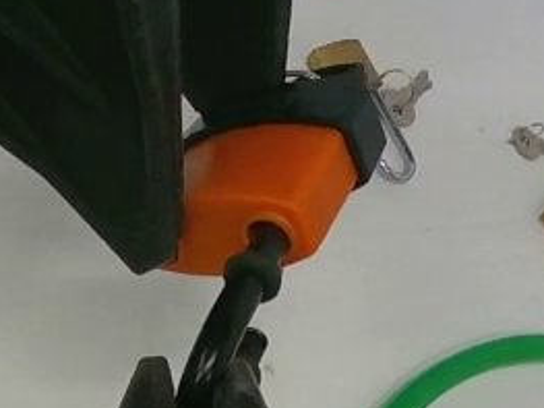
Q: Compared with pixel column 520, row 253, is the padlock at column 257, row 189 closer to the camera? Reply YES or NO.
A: YES
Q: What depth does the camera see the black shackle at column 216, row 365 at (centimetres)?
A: About 13.2 centimetres from the camera.
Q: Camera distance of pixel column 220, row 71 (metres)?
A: Its depth is about 0.176 metres.
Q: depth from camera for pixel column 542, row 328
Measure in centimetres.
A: I'd say 38.5 centimetres.
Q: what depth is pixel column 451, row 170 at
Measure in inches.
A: Maybe 16.1 inches.
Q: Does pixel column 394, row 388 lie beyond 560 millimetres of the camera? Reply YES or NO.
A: NO
